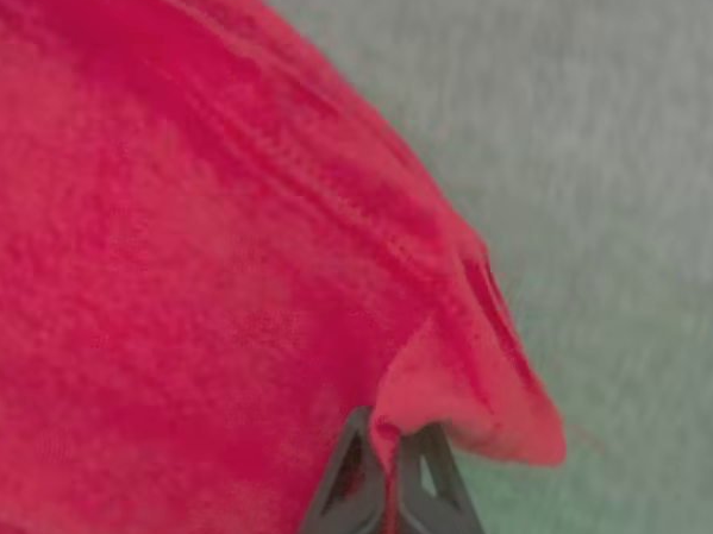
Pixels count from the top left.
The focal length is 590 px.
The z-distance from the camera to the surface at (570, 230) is 13.8 centimetres.
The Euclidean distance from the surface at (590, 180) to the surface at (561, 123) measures 1.5 centimetres.
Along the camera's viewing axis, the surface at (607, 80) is 14.5 centimetres out.
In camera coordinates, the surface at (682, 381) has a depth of 13.6 centimetres.
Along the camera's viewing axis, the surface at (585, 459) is 13.2 centimetres out.
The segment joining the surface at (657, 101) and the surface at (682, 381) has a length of 6.8 centimetres.
